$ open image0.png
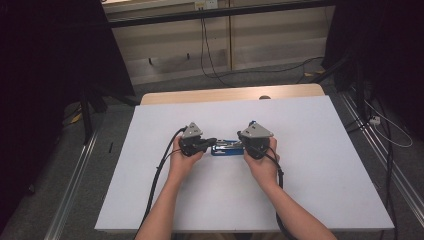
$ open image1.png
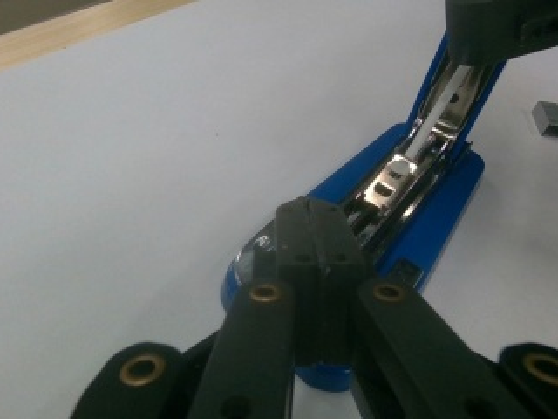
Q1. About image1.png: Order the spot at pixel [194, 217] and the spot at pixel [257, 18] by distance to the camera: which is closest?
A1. The spot at pixel [194, 217].

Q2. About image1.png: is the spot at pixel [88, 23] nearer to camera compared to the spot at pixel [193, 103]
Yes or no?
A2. No.

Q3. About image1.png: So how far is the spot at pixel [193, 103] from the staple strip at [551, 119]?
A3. 20.1 cm.

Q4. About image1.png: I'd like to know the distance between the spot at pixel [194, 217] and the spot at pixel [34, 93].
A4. 13.6 cm.

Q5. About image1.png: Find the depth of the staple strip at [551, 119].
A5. 21.2 cm.

